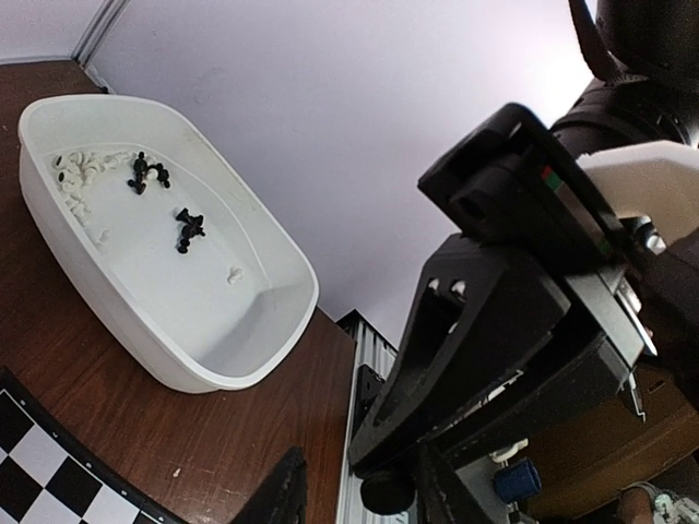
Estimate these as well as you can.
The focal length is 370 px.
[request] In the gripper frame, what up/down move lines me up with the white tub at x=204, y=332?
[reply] Down by 12.6 cm
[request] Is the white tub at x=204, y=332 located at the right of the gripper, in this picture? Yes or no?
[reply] No
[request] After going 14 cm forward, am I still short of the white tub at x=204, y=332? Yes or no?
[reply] Yes
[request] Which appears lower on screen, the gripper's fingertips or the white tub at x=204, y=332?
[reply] The gripper's fingertips
